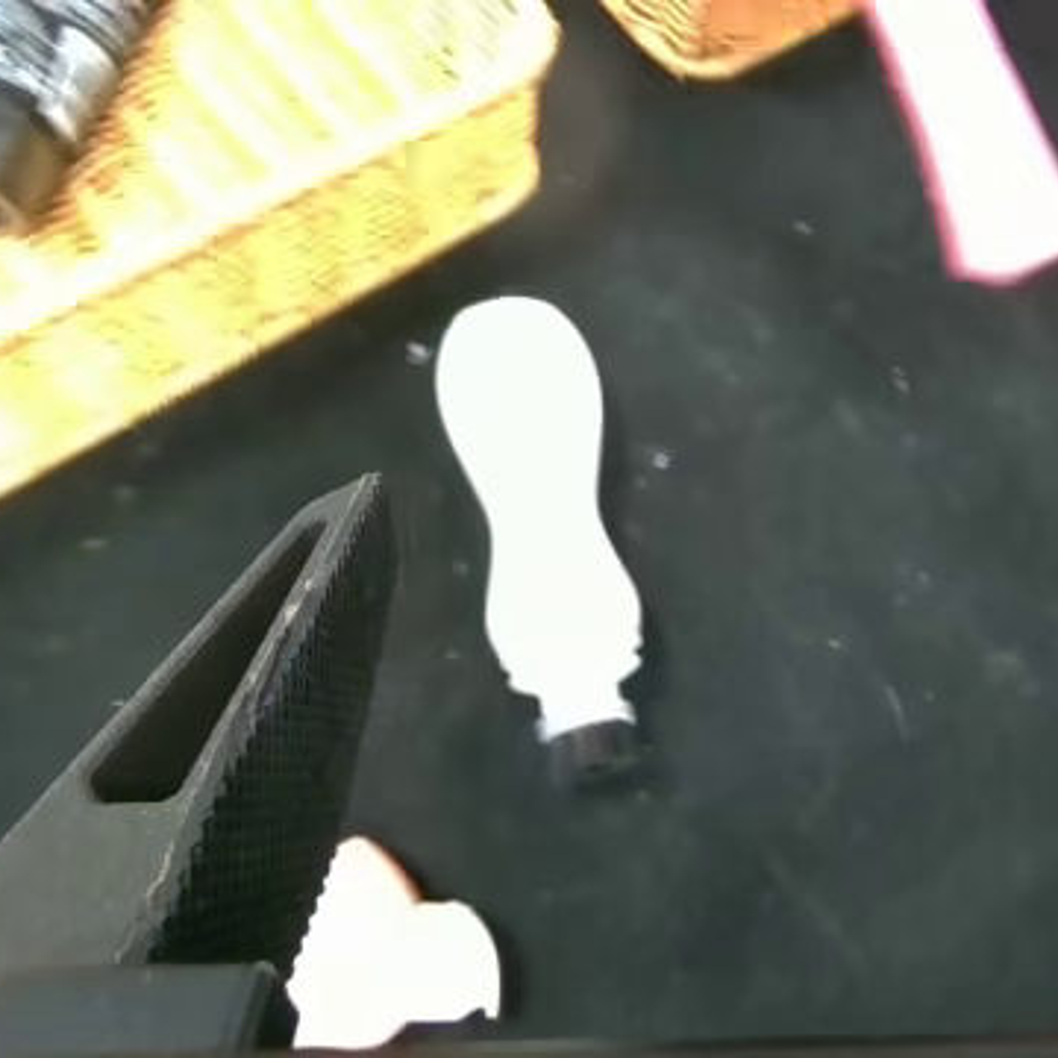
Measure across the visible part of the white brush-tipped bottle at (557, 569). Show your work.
Actual span ≈ 14.9 cm
Endpoints: (498, 298), (601, 772)
Span in the image = sqrt((601 - 498)^2 + (772 - 298)^2) = 485 px
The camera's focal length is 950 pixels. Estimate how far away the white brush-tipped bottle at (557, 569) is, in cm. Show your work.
Distance = focal length * actual span / span in the image = 950 * 14.9 / 485 = 29.2 cm
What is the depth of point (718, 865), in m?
0.280
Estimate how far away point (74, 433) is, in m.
0.286
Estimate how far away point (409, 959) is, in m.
0.236
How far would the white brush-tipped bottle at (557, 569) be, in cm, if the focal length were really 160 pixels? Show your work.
Distance = focal length * actual span / span in the image = 160 * 14.9 / 485 = 4.9 cm
